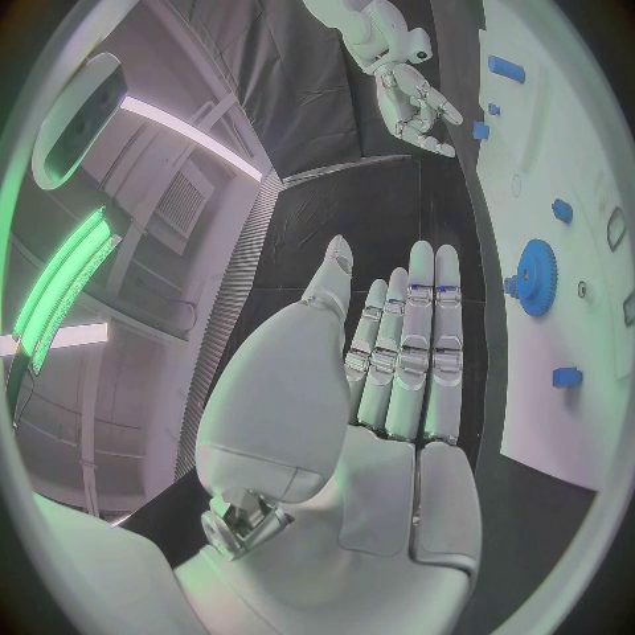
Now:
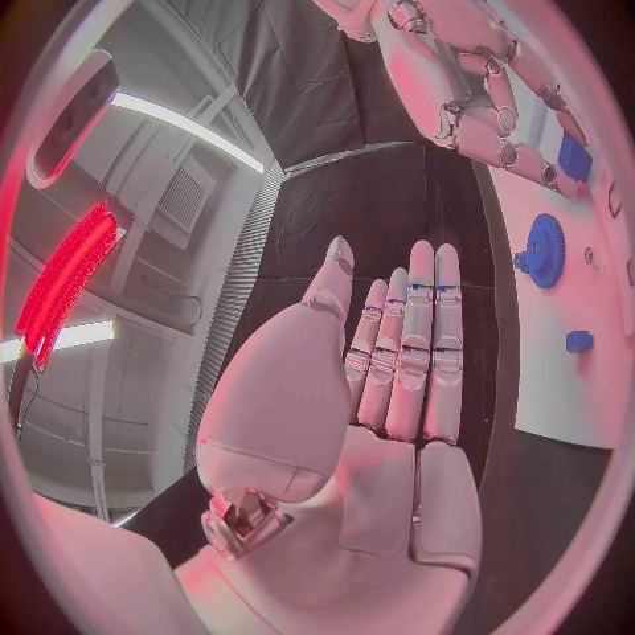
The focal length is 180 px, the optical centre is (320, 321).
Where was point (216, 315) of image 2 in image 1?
[210, 322]
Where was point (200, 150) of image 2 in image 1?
[199, 155]
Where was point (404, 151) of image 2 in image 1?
[400, 164]
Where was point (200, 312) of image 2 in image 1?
[195, 318]
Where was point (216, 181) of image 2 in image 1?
[214, 188]
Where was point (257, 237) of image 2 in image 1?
[253, 245]
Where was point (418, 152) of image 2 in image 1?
[415, 166]
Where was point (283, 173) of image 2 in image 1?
[281, 183]
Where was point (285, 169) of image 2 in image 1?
[282, 179]
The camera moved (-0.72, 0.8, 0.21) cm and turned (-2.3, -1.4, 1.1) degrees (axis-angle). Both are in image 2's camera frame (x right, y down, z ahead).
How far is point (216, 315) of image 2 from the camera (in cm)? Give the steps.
Same point in image 1: (210, 322)
Lens distortion: too large to triangulate
Depth by eye ~ 137.4 cm
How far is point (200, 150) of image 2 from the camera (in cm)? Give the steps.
Same point in image 1: (199, 155)
Lens distortion: too large to triangulate
Depth by eye ~ 146.9 cm
